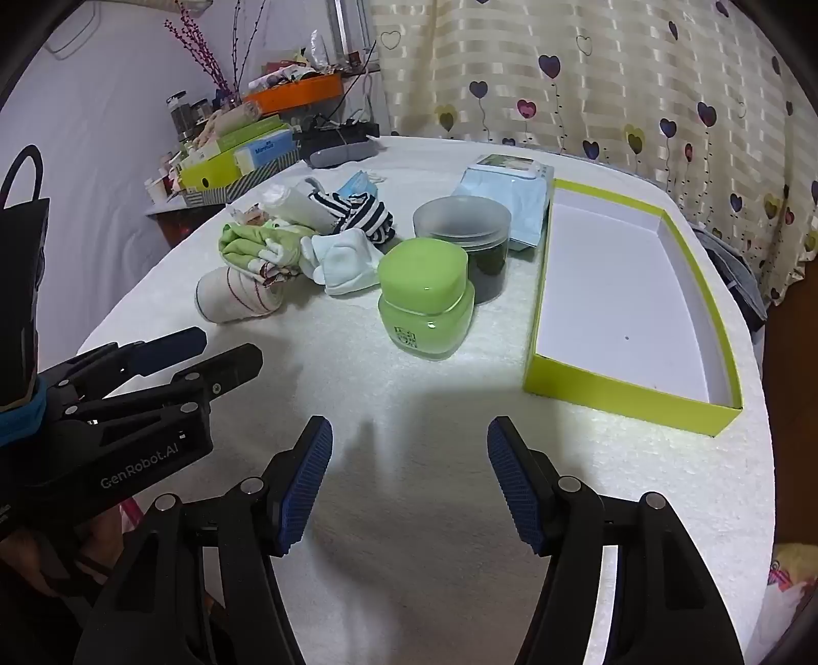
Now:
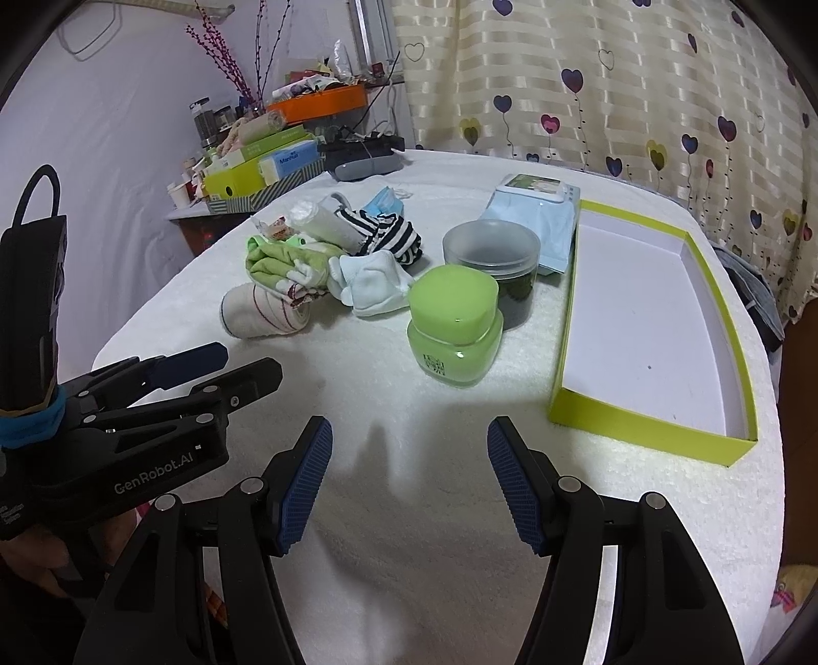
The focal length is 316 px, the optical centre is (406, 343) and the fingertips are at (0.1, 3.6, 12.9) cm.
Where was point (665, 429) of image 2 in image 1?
[647, 397]
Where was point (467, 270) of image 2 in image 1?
[436, 242]
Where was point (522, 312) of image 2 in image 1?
[495, 286]
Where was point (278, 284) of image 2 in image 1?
[250, 264]
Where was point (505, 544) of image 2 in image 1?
[483, 515]
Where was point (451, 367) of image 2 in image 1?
[422, 338]
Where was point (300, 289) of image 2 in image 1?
[271, 268]
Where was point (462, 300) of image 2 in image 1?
[431, 270]
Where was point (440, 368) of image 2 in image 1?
[412, 340]
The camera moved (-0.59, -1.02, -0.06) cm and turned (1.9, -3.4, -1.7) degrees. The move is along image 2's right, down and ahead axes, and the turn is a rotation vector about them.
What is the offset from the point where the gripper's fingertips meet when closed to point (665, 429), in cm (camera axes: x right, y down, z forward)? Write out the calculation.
In image 1: (647, 397)
Lens distortion: too large to triangulate
Depth by eye ≈ 12.4 cm
Right of the camera ≈ 14.2 cm
Down from the camera ≈ 4.7 cm
From the fingertips = (right, down, depth) − fingertips = (14.2, 4.7, 12.4) − (0.1, 3.6, 12.9) = (14.1, 1.1, -0.5) cm
Between the fingers? no
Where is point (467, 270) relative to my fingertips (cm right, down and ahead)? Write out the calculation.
In image 1: (436, 242)
Lens distortion: too large to triangulate
Depth by eye ≈ 18.3 cm
Right of the camera ≈ 3.6 cm
Down from the camera ≈ -4.4 cm
From the fingertips = (right, down, depth) − fingertips = (3.6, -4.4, 18.3) − (0.1, 3.6, 12.9) = (3.5, -8.0, 5.4) cm
Between the fingers? no
